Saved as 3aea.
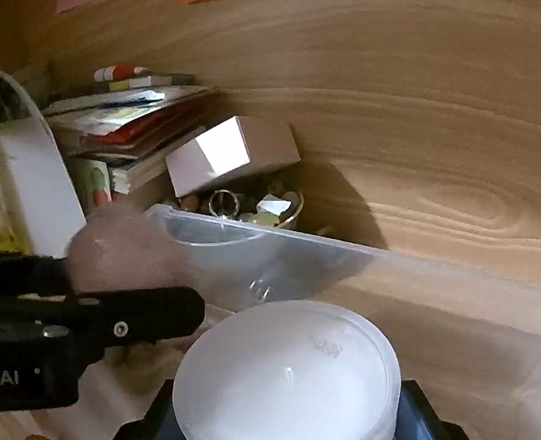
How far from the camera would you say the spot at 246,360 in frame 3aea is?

106 mm.

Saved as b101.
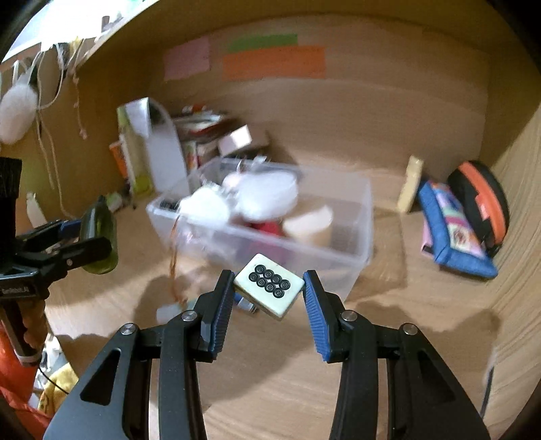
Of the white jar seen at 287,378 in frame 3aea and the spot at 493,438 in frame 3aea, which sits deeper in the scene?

The spot at 493,438 in frame 3aea.

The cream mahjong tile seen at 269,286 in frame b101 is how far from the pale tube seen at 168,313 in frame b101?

144 mm.

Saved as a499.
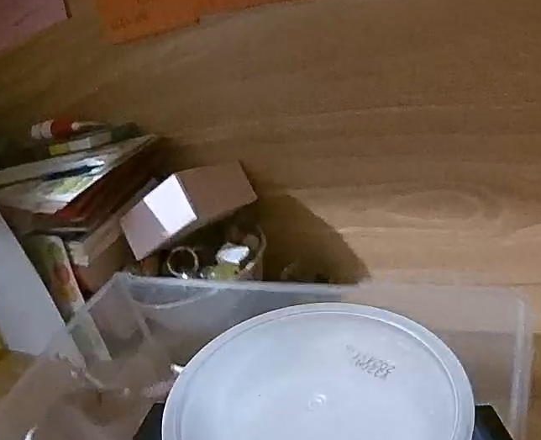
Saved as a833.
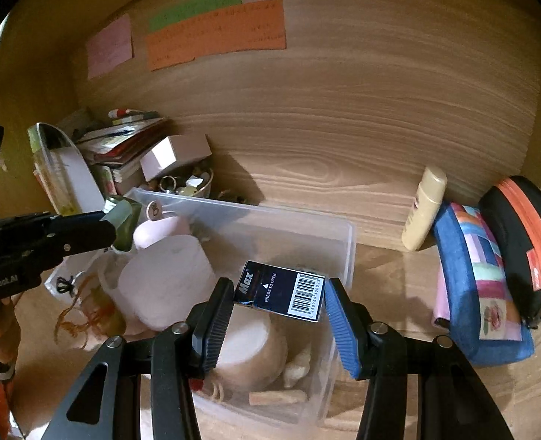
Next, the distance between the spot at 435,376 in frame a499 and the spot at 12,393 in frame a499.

244 mm.

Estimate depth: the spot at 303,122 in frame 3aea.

290 mm.

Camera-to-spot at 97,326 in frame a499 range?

314 mm.

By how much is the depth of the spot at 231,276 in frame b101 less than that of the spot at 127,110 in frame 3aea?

140 mm.

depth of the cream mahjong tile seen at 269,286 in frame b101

109 mm.

